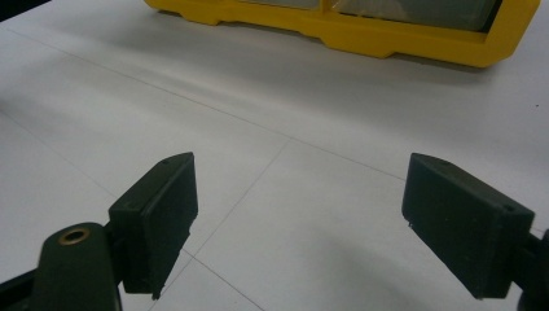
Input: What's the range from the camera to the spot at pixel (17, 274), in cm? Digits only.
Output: 15.0
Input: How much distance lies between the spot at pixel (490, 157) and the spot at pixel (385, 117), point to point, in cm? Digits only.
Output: 6.2
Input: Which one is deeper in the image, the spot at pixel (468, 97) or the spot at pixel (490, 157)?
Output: spot at pixel (468, 97)
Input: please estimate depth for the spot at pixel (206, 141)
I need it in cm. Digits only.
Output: 19.7
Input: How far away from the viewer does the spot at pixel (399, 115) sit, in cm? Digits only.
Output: 18.6
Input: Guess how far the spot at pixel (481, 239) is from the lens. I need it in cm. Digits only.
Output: 6.7
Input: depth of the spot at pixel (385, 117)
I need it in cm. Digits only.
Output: 18.7
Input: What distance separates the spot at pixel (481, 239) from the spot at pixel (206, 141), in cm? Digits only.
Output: 16.5
